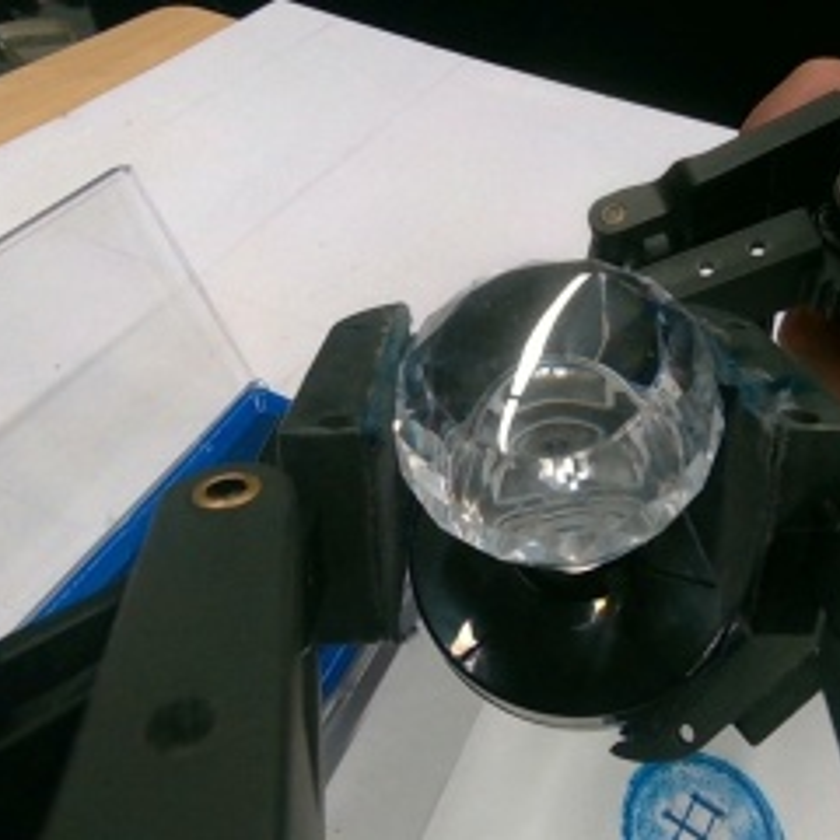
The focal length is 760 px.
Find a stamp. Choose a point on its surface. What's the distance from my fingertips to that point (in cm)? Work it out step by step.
Where the fingertips would meet: pixel (535, 388), depth ≈ 10.8 cm
Stamp: pixel (694, 799), depth ≈ 20.6 cm
Forward = object depth − fingertip depth = 20.6 − 10.8 = 9.8 cm
Right of the fingertips ≈ 4.8 cm
Down from the fingertips ≈ 10.8 cm
Distance = √(forward² + right² + down²) = √(9.8² + 4.8² + 10.8²) = 15.4 cm
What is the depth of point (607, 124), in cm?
46.2
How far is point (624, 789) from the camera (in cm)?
20.6
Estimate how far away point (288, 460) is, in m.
0.080
